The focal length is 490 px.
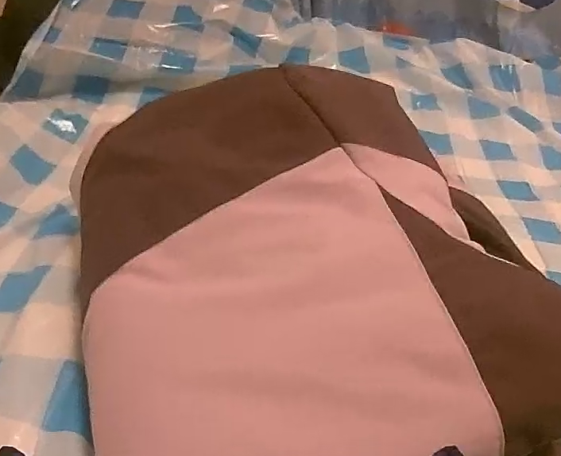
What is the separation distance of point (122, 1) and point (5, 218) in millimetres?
464

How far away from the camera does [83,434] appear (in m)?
0.272

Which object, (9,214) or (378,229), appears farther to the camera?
(9,214)

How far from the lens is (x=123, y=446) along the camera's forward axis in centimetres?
19.4

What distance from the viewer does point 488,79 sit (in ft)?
2.746

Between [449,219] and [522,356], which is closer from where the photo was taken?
[522,356]

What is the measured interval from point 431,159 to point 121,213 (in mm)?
205

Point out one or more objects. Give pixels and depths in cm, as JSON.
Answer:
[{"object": "jacket", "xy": [277, 345], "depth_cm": 20.9}]

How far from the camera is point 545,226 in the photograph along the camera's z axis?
1.933 ft

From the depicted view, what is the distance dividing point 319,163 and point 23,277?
11.54 inches

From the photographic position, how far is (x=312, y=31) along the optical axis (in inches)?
34.37

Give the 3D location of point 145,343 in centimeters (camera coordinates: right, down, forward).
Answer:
(-6.5, 5.4, 22.4)

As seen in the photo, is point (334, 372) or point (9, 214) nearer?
point (334, 372)

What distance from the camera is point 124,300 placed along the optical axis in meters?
0.250

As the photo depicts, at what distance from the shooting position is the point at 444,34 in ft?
3.676

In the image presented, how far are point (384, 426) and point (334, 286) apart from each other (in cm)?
7.0

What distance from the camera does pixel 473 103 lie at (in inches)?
32.21

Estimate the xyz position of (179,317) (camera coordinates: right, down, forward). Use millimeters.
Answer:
(-48, 42, 230)
